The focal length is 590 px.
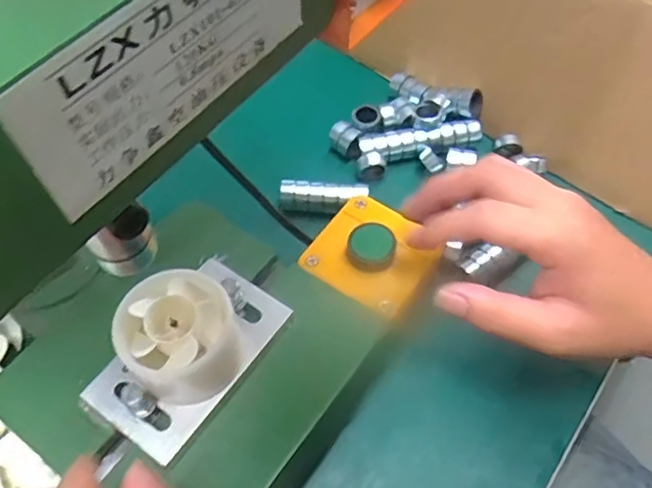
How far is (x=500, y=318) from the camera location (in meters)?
0.286

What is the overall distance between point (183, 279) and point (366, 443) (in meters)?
0.150

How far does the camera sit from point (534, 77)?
437mm

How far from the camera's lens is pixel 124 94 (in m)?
0.103

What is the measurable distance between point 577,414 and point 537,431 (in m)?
0.025

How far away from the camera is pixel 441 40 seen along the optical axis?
450mm

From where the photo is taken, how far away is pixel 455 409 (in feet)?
1.168

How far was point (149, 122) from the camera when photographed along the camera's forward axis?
0.369ft

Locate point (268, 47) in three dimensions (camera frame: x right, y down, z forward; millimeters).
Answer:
(-13, -44, 131)

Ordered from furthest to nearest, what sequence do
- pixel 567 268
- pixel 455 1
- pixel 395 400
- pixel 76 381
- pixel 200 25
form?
pixel 455 1
pixel 395 400
pixel 76 381
pixel 567 268
pixel 200 25

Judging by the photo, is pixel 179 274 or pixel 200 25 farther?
pixel 179 274

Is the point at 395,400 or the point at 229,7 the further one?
the point at 395,400

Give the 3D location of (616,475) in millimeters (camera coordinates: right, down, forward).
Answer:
(243, 195, 493)

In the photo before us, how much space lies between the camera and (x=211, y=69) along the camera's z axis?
4.67 inches

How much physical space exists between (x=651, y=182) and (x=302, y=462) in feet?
1.018

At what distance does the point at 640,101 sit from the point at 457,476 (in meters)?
0.279

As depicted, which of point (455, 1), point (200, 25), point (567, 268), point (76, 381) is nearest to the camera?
point (200, 25)

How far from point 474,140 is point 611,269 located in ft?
0.687

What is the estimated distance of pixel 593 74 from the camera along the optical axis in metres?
0.411

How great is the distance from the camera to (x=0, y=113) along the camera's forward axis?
0.278 ft

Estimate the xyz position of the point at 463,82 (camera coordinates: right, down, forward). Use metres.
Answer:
(0.108, -0.127, 0.462)

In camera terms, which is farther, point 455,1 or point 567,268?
point 455,1

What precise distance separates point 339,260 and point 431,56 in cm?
20.7
